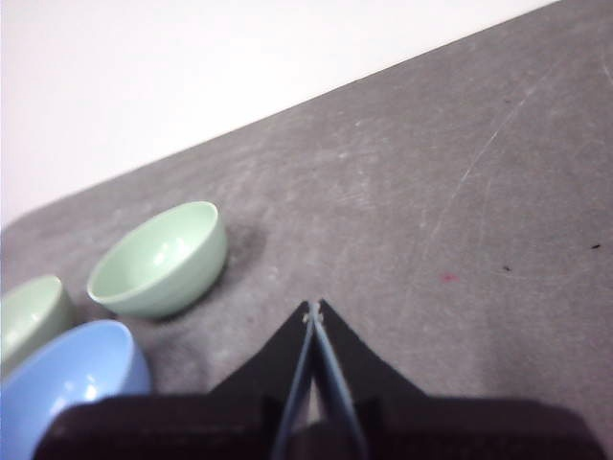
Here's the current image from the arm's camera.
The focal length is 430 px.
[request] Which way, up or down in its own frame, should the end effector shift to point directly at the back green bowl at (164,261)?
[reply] down
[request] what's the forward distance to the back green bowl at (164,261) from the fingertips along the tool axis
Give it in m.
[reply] 0.306 meters
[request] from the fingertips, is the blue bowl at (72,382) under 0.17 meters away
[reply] no
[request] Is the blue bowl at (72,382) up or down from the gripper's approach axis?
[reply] down
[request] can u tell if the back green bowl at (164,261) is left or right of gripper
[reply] left
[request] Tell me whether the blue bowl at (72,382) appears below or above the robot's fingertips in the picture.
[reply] below
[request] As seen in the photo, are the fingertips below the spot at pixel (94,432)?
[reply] no
